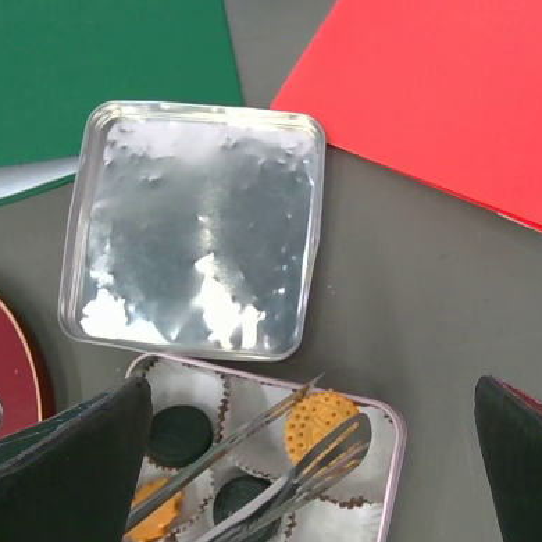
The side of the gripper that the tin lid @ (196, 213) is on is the left.
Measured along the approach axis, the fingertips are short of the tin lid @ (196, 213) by 24 centimetres.
